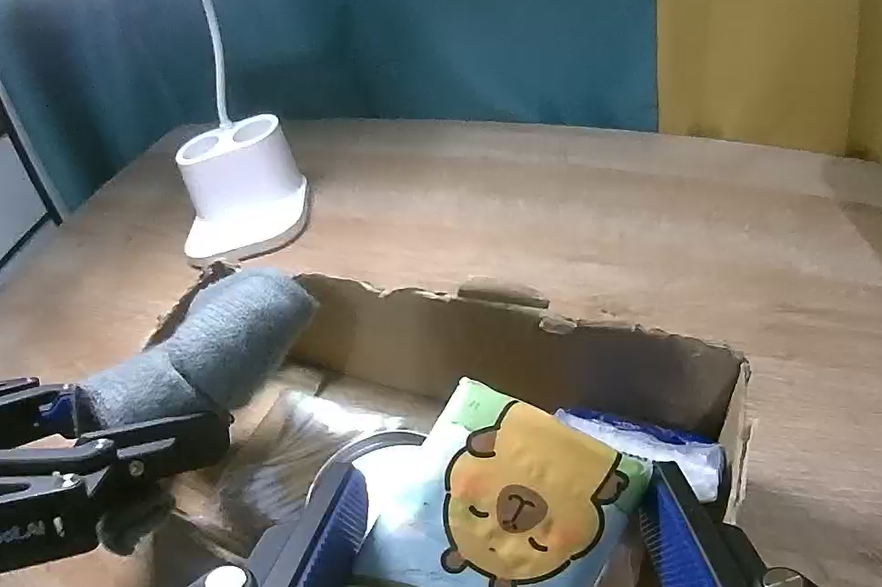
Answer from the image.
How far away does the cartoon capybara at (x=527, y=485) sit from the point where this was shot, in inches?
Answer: 4.2 in.
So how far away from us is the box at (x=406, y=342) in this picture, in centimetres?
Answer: 24.2 cm.
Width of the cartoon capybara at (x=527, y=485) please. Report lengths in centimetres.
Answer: 3.3 cm.
